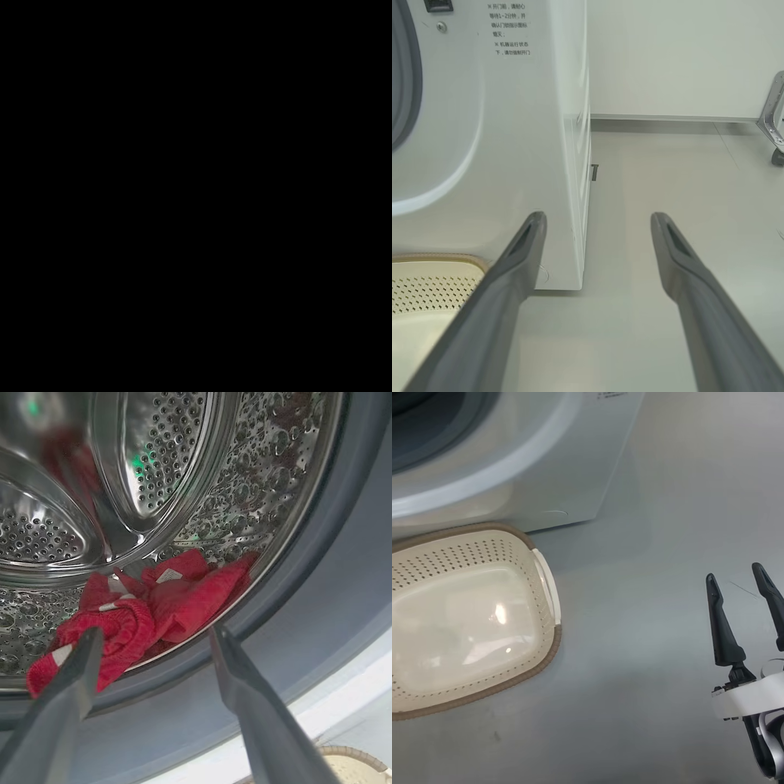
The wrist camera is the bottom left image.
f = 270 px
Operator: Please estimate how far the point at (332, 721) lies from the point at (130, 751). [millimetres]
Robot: 157mm
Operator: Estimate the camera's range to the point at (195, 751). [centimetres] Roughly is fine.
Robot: 18cm
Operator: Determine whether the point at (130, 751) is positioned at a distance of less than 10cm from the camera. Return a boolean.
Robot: false
